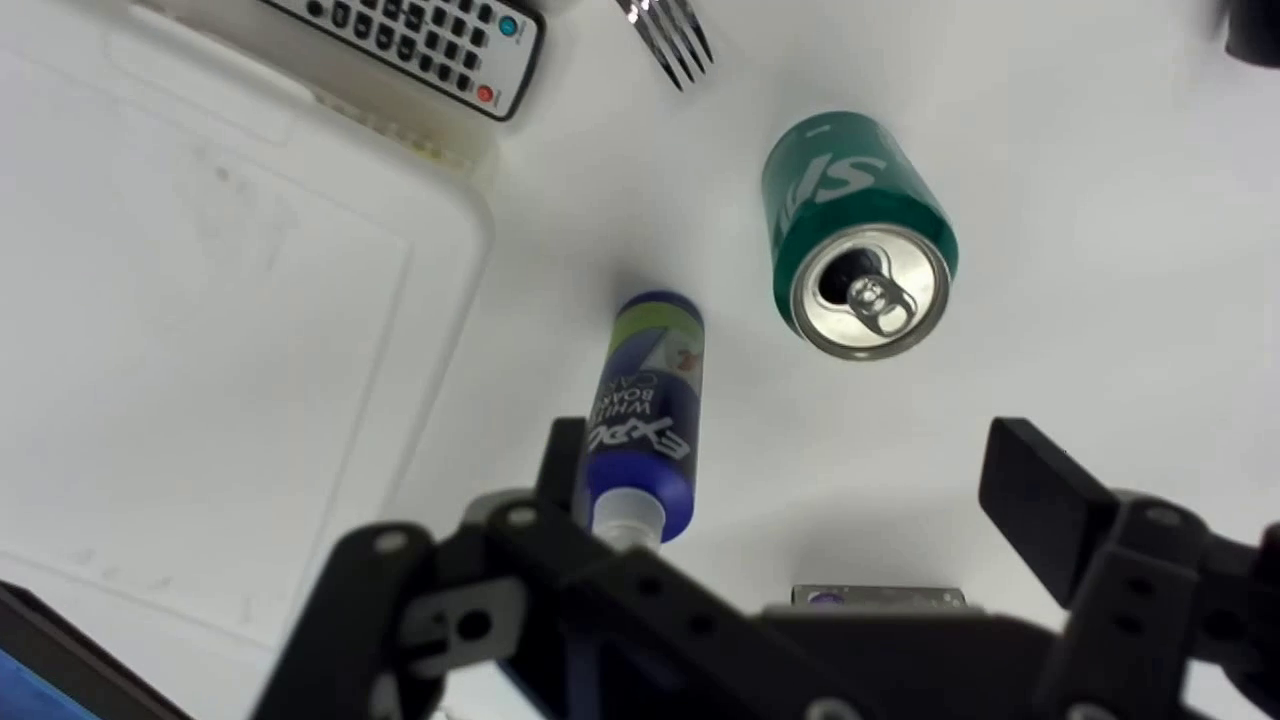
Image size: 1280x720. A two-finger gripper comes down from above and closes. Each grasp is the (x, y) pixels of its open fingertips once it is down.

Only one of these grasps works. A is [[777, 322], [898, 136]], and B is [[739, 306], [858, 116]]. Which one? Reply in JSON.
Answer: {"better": "A", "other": "slips"}

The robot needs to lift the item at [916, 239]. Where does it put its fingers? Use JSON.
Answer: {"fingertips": [[747, 285], [973, 206]]}

